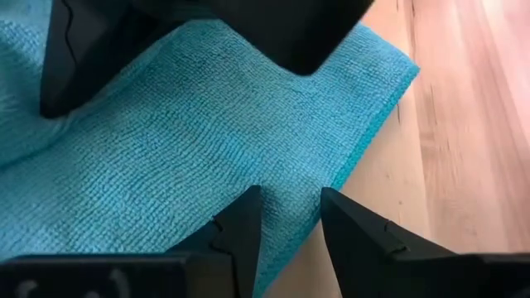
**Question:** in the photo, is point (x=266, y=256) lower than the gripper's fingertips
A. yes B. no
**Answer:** A. yes

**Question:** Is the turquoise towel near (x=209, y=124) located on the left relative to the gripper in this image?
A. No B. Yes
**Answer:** B. Yes

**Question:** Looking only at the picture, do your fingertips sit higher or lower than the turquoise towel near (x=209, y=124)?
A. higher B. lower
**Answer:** B. lower

